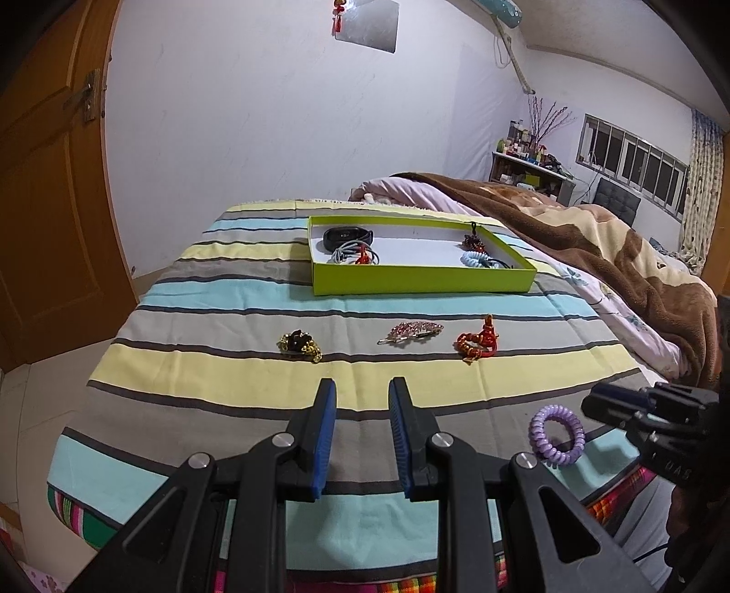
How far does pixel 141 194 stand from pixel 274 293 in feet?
3.800

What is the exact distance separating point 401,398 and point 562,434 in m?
0.163

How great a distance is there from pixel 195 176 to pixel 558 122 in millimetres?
2927

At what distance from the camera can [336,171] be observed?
1375 mm

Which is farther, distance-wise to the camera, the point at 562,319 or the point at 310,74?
the point at 310,74

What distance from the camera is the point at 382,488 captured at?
131 mm

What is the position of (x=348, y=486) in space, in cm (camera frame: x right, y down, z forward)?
(-0.7, 9.3, 13.0)

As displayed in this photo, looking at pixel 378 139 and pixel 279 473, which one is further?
pixel 378 139

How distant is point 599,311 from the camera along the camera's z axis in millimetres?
449

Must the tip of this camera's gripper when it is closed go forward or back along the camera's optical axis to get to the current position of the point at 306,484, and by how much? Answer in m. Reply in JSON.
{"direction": "back", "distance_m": 0.066}

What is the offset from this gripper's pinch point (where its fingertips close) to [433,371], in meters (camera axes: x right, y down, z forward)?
(0.056, 0.010, 0.077)

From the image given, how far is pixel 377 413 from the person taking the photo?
0.174 m

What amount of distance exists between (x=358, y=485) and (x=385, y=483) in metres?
0.015

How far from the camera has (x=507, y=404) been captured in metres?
0.183

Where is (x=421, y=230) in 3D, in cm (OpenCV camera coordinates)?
(9.3, -12.6, 40.8)

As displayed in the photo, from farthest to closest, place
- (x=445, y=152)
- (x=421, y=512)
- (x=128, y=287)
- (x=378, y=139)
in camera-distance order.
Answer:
(x=445, y=152)
(x=378, y=139)
(x=128, y=287)
(x=421, y=512)

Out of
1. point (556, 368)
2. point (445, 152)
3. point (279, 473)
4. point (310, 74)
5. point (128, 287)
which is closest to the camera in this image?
point (279, 473)

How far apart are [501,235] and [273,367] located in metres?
0.481

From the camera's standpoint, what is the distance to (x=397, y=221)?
395mm

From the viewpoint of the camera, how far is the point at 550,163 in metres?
1.717

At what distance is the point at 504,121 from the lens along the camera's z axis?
1.875m

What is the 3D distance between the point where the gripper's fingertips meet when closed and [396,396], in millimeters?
31

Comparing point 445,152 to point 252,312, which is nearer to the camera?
point 252,312

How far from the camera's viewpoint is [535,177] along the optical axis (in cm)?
196.6

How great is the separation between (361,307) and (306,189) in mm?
1282

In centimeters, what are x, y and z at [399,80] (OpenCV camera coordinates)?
(22.5, -135.0, 119.9)

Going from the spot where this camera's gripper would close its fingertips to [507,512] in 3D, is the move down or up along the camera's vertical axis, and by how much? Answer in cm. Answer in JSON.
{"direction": "down", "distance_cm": 2.0}
